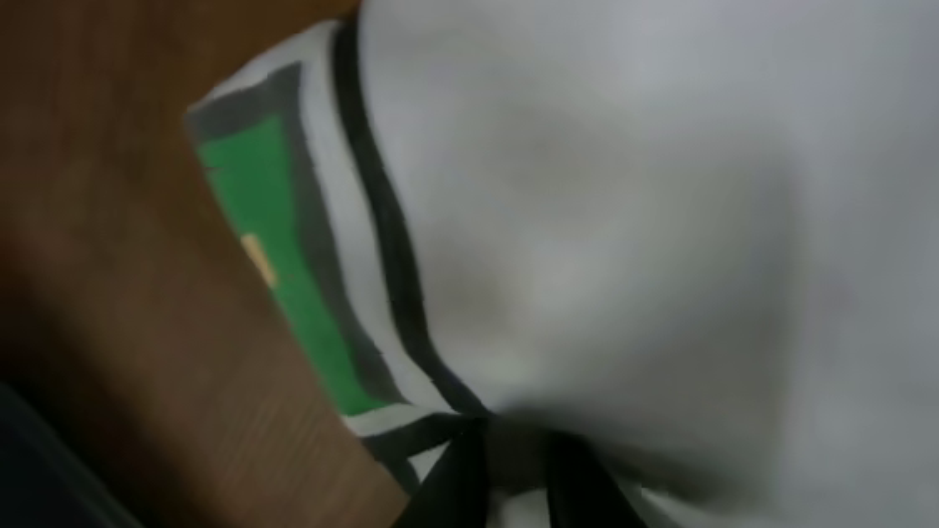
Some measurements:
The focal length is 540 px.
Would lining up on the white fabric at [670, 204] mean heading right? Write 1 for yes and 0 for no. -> 1
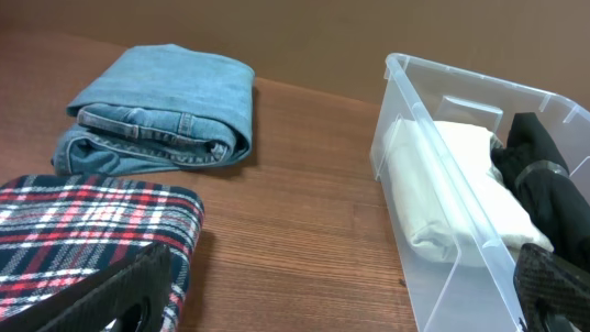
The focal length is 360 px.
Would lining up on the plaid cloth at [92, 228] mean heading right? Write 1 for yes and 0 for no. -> 0
